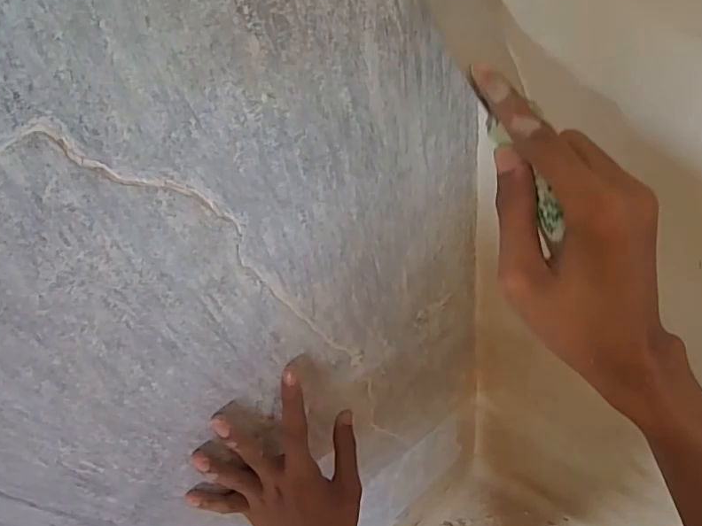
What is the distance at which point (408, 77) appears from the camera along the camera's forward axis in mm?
292

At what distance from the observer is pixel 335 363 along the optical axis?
0.422 metres

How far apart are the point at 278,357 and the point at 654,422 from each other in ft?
0.756

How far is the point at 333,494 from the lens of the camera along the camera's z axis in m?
0.396

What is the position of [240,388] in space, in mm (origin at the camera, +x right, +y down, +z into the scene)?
(-72, 79, 337)

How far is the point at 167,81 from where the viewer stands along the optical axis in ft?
0.613

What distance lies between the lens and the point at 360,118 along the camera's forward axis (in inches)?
11.13

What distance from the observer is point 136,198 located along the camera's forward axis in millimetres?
204

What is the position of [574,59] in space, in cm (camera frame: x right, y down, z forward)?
(12.6, -11.9, 28.1)

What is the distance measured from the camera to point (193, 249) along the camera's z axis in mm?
243

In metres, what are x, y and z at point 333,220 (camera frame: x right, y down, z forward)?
(-0.010, -0.025, 0.316)

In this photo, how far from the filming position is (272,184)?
261 millimetres

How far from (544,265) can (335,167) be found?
0.398 feet

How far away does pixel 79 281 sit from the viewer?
7.99 inches
